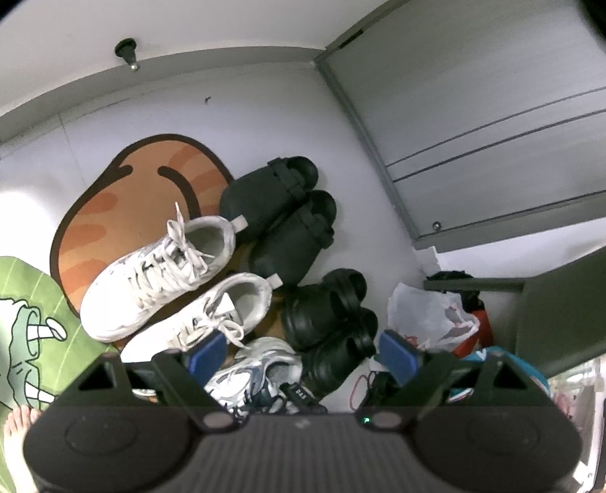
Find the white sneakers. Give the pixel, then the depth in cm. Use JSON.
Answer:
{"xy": [162, 269], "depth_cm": 35.2}

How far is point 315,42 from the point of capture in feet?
2.31

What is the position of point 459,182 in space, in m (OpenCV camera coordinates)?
(0.454, -0.191, 0.728)

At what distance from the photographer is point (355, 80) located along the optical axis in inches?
30.72

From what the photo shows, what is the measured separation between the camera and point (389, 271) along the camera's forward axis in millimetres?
815

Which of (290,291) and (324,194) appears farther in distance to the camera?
(324,194)

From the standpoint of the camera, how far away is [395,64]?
0.67 meters

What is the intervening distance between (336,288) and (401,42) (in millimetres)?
701

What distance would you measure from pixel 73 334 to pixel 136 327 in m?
0.11

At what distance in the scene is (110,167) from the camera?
397mm

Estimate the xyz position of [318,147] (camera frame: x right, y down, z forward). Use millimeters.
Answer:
(42, -265, 734)

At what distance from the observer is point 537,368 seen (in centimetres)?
37.7

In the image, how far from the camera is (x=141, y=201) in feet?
1.40

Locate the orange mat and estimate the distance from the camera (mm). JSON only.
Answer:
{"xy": [123, 196], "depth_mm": 407}

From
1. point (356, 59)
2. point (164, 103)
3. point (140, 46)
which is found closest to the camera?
point (140, 46)

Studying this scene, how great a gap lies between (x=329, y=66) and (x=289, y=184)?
0.56 m

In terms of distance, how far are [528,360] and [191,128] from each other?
834 mm

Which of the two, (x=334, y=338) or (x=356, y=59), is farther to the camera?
(x=356, y=59)

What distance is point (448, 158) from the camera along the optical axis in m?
0.72
